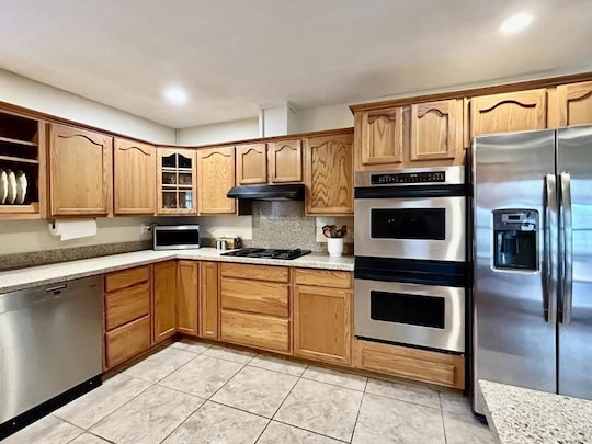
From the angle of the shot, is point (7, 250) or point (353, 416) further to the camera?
point (7, 250)

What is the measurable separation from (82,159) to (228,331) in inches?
80.7

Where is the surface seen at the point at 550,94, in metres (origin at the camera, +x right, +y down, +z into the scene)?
(1.68, -0.84, 1.96)

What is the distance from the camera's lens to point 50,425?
77.7 inches

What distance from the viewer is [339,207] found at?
288cm

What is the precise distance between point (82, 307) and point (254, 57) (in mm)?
2294

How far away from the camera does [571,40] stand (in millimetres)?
2015

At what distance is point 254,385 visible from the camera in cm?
241

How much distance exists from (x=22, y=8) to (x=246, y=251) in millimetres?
2438

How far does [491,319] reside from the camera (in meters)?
1.92

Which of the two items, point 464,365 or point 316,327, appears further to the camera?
point 316,327

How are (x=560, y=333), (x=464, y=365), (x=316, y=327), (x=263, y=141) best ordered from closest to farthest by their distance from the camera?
(x=560, y=333) → (x=464, y=365) → (x=316, y=327) → (x=263, y=141)

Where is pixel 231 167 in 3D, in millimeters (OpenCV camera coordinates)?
(-713, -614, 3355)

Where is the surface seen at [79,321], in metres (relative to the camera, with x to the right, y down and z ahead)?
(-1.62, 0.74, 2.28)

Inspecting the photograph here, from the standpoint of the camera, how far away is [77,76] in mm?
2526

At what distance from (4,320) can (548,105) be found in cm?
373

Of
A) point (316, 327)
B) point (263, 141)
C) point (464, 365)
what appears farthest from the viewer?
point (263, 141)

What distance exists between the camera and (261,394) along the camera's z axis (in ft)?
7.54

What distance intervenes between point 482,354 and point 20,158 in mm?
3639

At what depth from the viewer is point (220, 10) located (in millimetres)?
1730

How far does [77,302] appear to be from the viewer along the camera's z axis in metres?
2.26

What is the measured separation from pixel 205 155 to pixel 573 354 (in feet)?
11.6

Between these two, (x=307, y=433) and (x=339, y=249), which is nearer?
(x=307, y=433)
